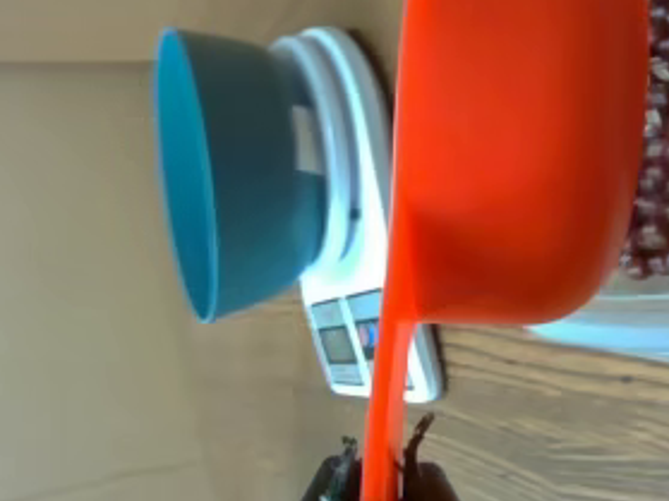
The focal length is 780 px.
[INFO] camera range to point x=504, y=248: 3 inches.
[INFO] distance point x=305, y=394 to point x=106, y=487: 26 inches.
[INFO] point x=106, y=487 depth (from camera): 46 inches.
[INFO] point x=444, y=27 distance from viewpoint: 3 inches.
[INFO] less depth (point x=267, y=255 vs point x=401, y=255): Point x=401, y=255.
